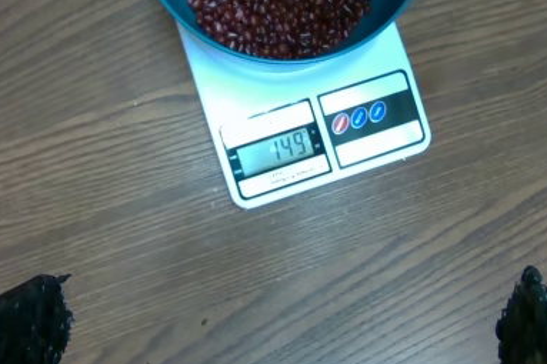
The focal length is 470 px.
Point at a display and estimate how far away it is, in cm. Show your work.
Location: (284, 147)
Opposite edges: (240, 163), (311, 140)
Span in the image = √((311 − 240)² + (163 − 140)²) = 75 px
Physical span ≈ 5.3 cm
Depth = focal length × physical span ÷ span in the image = 470 × 5.3 ÷ 75 = 33.2 cm
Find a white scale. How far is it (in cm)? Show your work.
Location: (319, 122)
Opposite edges: (207, 119), (407, 59)
Span in the image = √((407 − 207)² + (119 − 59)²) = 209 px
Physical span ≈ 15.2 cm
Depth = focal length × physical span ÷ span in the image = 470 × 15.2 ÷ 209 = 34.2 cm
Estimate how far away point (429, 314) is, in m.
0.34
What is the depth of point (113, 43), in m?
0.35
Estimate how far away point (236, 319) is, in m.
0.34
